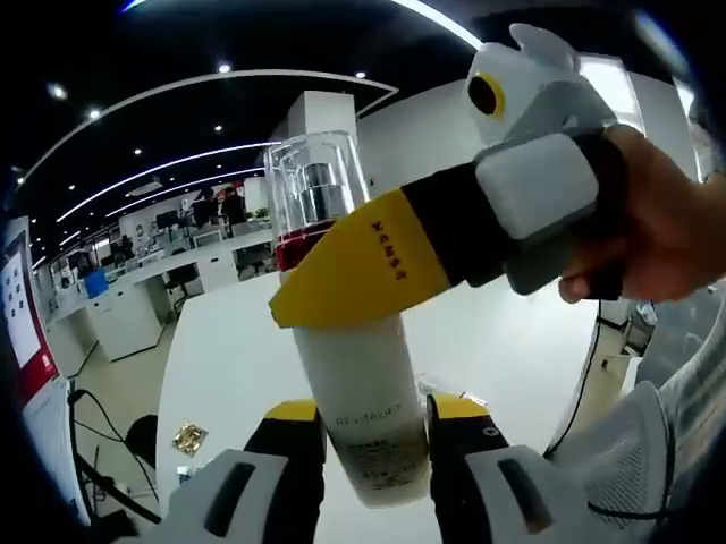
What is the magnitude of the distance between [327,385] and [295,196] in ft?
0.229

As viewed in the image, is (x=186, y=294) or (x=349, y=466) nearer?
(x=349, y=466)

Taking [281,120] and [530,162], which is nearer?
[530,162]

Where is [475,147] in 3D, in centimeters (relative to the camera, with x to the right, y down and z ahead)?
(114.0, -156.0, 218.2)

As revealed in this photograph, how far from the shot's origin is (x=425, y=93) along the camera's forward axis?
2344 millimetres

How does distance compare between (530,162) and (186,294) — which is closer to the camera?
(530,162)

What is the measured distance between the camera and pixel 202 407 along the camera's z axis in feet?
1.064

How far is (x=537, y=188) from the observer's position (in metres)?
0.043

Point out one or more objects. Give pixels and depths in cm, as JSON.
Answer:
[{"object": "white tabletop", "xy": [227, 351], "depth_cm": 49.4}, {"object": "white bottle", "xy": [365, 419], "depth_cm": 7.7}]

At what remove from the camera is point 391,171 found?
10.545ft

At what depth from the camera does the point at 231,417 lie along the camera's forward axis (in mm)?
314

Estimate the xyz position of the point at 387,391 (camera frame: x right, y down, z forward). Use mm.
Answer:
(5, 36, 77)

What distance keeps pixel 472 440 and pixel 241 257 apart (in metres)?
3.286

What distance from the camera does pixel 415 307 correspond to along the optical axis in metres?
0.646

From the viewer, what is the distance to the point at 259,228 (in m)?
3.127

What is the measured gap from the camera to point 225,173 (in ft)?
14.393

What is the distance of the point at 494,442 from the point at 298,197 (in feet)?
0.370

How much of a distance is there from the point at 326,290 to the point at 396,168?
353.4 centimetres
